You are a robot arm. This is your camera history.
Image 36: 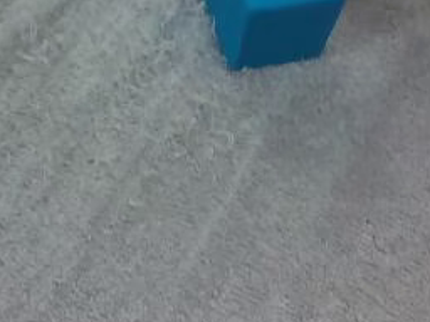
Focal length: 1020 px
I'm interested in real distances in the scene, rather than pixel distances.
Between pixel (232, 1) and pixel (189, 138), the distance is 5.5 cm.
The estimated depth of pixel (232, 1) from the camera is 38.6 cm.
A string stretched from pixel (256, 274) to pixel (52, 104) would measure 9.9 cm.
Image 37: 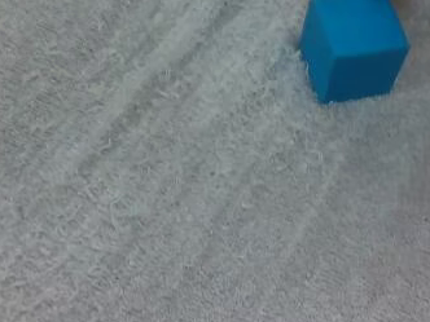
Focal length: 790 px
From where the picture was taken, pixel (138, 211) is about 36.1 cm away.
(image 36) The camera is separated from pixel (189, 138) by 38.1 cm.
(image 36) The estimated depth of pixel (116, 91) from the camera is 38.8 cm.
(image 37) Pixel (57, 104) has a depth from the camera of 39.1 cm.
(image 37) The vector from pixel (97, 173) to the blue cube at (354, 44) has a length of 13.5 cm.
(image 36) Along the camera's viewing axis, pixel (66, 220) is 35.7 cm out.
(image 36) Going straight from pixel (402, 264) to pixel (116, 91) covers 12.2 cm.
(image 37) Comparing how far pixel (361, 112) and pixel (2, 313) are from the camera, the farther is pixel (361, 112).
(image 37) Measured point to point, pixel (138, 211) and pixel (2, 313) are 7.2 cm apart.
